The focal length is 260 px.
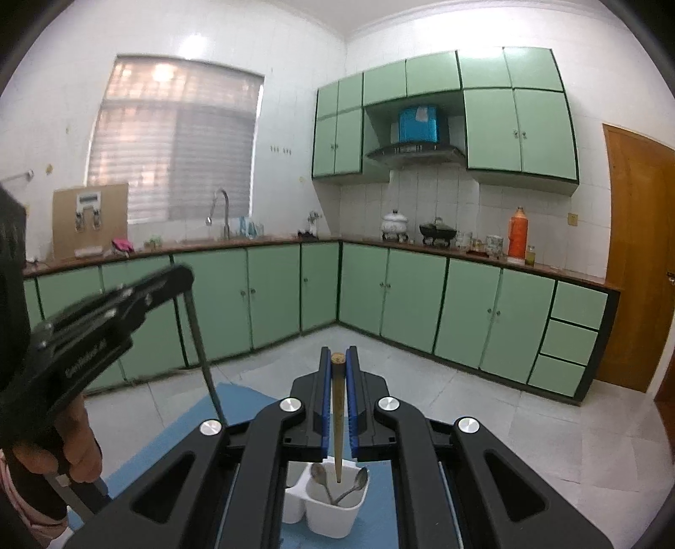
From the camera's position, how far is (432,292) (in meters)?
1.702

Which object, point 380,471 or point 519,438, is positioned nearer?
point 380,471

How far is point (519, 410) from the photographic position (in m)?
1.134

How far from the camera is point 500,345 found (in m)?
1.396

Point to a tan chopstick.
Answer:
[337, 417]

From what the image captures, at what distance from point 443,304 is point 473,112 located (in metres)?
1.386

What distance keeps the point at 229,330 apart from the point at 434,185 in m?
2.035

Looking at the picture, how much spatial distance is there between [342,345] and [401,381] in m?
0.617

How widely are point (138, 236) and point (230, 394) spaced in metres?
1.571

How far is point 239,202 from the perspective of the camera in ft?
6.553

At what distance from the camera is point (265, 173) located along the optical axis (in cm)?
211.1

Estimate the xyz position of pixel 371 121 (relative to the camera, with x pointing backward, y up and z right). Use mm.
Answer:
(-2026, 1527, 306)

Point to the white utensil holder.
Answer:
[329,502]

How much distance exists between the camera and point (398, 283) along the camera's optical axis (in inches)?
74.16

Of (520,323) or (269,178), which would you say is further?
(269,178)

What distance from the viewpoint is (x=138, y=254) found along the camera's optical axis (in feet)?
3.487

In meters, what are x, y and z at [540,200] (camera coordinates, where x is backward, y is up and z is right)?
(-1.466, 0.671, 1.564)

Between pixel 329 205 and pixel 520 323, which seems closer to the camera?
pixel 520 323

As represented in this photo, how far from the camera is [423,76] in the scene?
1.462 metres
